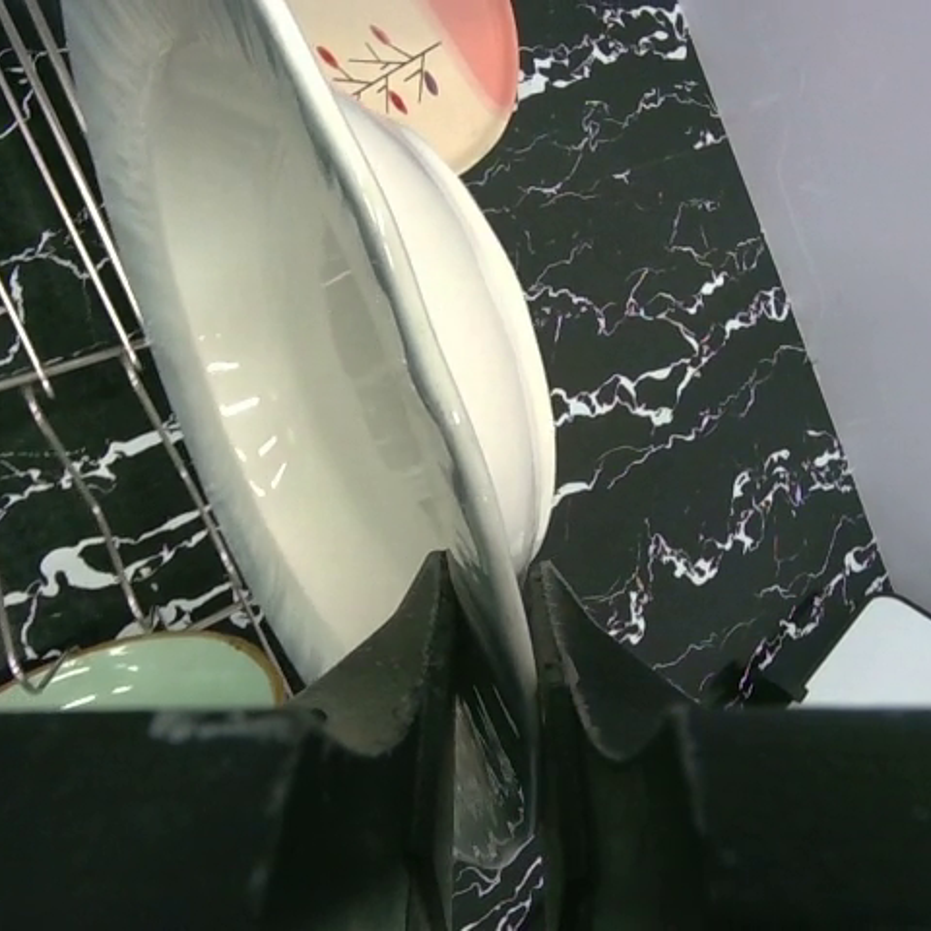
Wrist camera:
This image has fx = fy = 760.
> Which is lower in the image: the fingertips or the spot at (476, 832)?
The spot at (476, 832).
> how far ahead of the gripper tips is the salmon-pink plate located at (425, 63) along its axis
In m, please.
0.347 metres.
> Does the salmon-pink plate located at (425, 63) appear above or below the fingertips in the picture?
Above.
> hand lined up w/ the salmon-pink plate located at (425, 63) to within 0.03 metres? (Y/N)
N.
